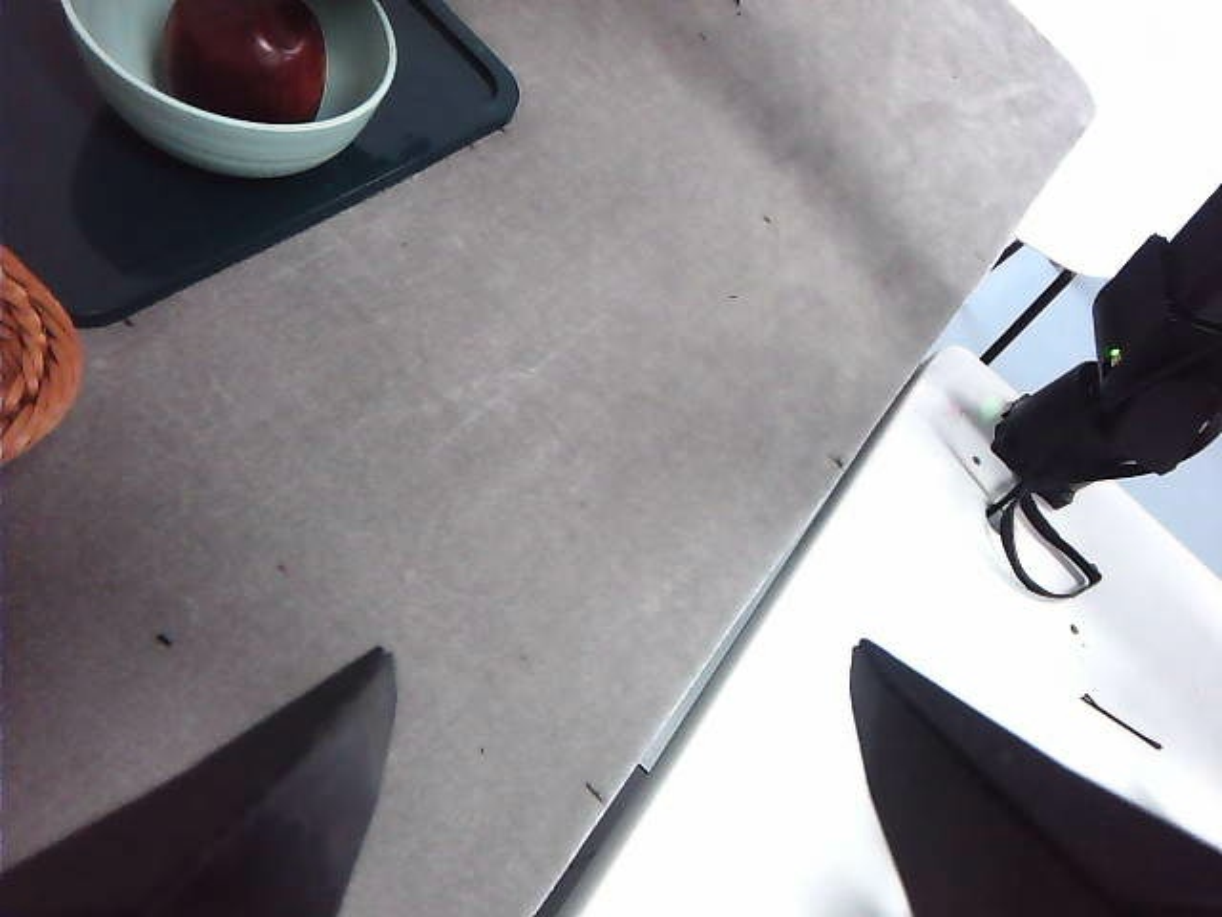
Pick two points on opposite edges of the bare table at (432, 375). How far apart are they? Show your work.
True span ≈ 25.9 cm
Opposite edges: (262, 254), (748, 599)
Apparent span = √((748 − 262)² + (599 − 254)²) = 596 px
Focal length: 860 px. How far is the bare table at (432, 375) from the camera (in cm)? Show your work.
Distance from the camera = focal length × true span ÷ apparent span = 860 × 25.9 ÷ 596 = 37.4 cm
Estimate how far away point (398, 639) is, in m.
0.320
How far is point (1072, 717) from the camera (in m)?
0.457
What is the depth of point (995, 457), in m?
0.520
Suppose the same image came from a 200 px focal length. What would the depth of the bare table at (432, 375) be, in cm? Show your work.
Distance from the camera = focal length × true span ÷ apparent span = 200 × 25.9 ÷ 596 = 8.7 cm
